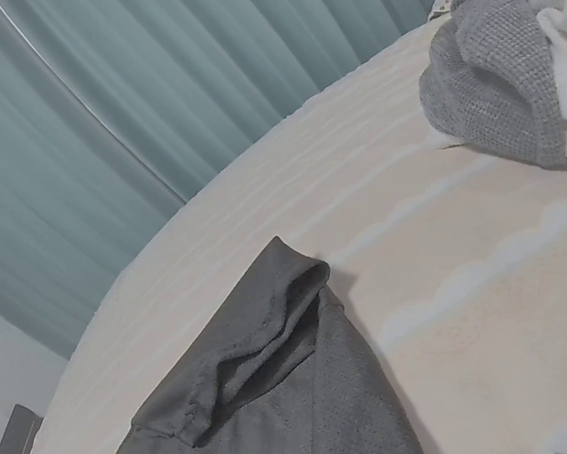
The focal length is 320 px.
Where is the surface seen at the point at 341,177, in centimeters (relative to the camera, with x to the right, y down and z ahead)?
(5.2, -4.7, 30.0)

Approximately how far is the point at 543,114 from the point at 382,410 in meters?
0.15

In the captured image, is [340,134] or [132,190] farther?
[132,190]

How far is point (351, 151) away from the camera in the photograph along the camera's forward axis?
0.34m

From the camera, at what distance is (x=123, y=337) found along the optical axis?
51.9 centimetres

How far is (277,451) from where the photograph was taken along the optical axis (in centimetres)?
11.2

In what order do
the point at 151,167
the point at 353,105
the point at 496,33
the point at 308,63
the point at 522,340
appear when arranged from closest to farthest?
the point at 522,340 < the point at 496,33 < the point at 353,105 < the point at 308,63 < the point at 151,167

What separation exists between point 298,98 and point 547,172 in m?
1.35

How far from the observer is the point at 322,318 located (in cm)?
14.0

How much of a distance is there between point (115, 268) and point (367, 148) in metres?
1.81

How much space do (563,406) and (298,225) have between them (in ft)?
0.79

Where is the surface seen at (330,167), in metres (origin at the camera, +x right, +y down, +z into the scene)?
(0.047, -0.064, 0.345)

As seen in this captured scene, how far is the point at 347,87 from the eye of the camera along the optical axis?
759 millimetres

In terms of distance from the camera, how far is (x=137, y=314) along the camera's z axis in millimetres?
544

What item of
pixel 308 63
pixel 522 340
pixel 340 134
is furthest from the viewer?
pixel 308 63

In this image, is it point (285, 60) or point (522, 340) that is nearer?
point (522, 340)

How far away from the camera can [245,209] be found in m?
0.47

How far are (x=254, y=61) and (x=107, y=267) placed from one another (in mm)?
1286

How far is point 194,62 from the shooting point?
133.6 cm

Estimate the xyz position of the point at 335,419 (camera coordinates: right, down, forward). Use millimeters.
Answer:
(14, 64, 94)

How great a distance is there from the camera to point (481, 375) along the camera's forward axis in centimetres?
8.2

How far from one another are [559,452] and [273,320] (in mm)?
131

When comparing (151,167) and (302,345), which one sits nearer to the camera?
(302,345)
